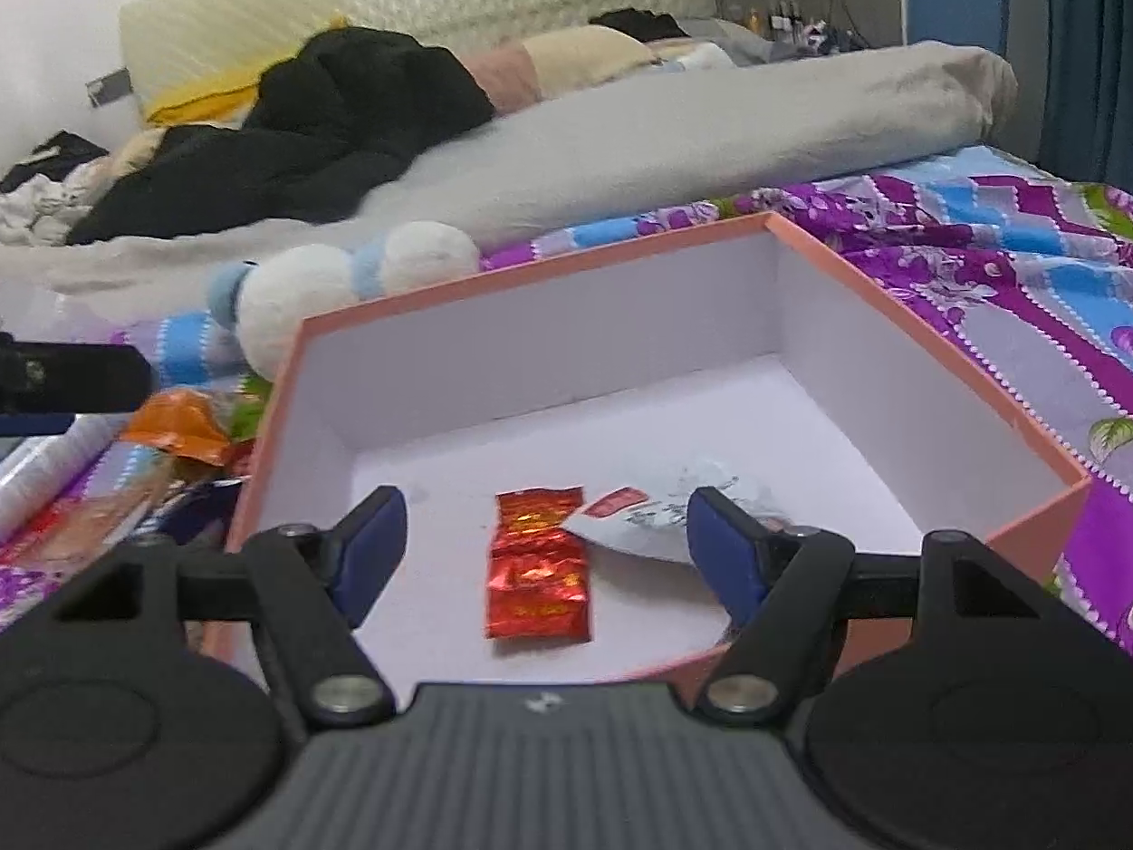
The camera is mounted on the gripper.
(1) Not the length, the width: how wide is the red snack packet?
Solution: 2.2 inches
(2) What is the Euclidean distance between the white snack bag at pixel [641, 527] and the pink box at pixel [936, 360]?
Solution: 6.6 inches
